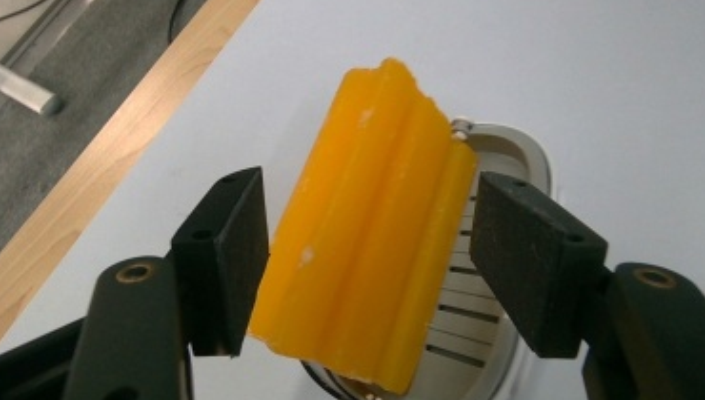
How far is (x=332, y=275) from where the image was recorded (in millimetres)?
138

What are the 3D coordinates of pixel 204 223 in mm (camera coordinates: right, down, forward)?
(-29, 5, 81)

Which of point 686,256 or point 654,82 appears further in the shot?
point 654,82

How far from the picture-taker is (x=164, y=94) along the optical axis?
11.94 inches

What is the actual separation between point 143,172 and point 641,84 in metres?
0.299

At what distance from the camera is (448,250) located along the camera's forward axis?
0.168 m

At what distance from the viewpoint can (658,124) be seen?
22.5 centimetres

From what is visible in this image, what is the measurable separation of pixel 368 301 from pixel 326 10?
0.224m

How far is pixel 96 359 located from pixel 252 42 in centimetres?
27.0

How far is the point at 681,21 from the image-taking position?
0.817ft

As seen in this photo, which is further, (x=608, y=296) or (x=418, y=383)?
(x=418, y=383)

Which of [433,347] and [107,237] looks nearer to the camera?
[433,347]

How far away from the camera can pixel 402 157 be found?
156 mm

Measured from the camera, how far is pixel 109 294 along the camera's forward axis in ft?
0.220

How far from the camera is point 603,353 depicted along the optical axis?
2.88 inches

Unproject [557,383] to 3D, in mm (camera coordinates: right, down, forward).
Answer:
(92, 82, 184)

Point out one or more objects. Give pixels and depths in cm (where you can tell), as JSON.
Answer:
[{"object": "orange ridged bar", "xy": [372, 227], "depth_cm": 14.8}, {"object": "white slotted dish", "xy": [483, 298]}]

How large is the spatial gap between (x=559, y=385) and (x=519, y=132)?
0.114 meters
